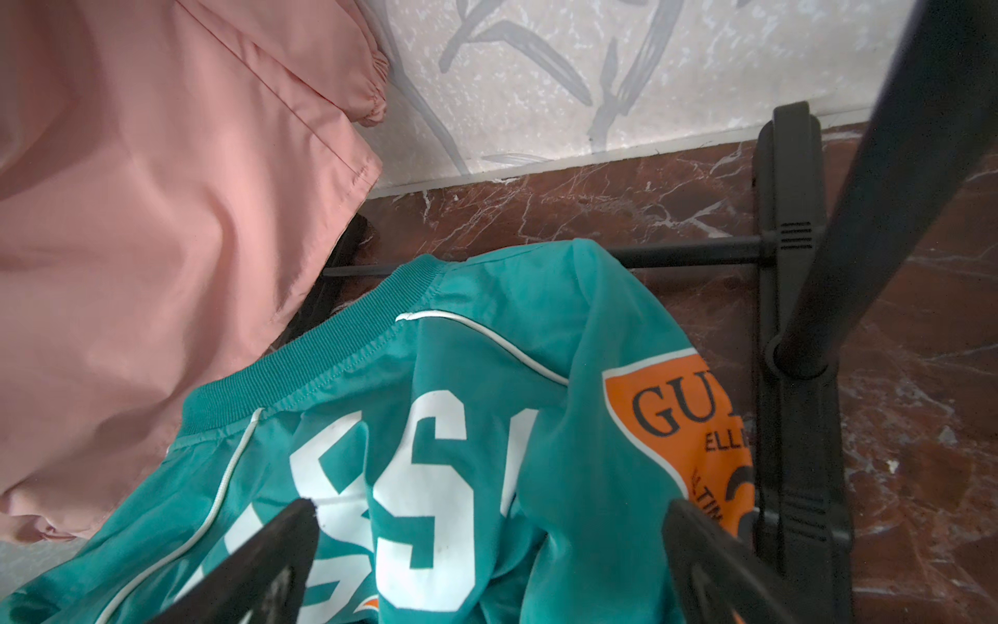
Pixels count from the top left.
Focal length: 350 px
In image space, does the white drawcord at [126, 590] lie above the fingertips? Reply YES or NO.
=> NO.
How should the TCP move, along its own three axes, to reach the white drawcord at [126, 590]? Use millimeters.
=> Left 173 mm; down 97 mm; forward 30 mm.
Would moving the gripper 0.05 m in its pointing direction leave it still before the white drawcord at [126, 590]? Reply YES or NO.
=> NO.
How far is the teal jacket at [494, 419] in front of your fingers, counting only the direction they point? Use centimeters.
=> Approx. 5.2 cm.
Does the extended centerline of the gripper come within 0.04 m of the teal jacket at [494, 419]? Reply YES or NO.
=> YES.
